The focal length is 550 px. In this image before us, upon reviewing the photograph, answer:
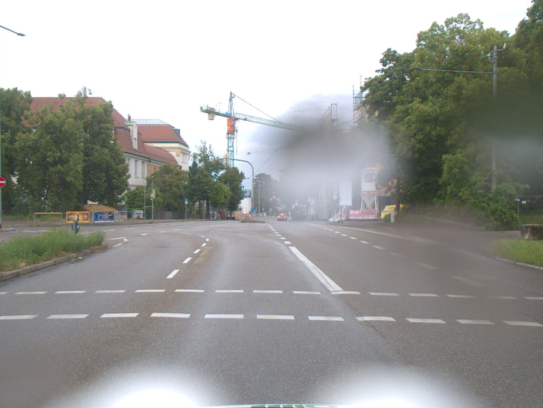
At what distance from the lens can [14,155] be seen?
2189 inches

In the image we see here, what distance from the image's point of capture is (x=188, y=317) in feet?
24.2

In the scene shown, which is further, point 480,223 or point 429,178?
point 429,178

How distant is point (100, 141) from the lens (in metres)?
58.3

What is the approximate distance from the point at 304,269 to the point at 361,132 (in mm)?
41444

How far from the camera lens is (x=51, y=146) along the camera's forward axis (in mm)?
48985

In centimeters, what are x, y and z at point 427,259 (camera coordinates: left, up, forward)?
(-468, -159, 1649)

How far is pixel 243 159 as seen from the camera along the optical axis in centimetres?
5424

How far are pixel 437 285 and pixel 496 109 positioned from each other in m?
26.7

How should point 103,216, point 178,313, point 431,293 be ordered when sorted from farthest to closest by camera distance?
point 103,216
point 431,293
point 178,313

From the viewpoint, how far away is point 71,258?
15.4m

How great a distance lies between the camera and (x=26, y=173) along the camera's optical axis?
5728cm

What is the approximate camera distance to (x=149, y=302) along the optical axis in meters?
8.63

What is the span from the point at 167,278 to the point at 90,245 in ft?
24.1

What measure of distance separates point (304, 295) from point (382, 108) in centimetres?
3965

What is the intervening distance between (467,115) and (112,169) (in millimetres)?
38007

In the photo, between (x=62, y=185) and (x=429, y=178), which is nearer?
(x=429, y=178)

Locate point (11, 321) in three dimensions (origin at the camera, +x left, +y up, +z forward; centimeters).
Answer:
(339, -145, 712)

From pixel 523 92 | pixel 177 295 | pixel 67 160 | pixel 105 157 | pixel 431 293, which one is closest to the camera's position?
pixel 177 295

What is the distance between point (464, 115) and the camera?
36.9 metres

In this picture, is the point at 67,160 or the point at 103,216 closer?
the point at 103,216

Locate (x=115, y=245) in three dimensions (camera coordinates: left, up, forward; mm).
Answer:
(5899, -1506, 20621)

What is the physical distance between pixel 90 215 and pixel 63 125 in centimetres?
1033
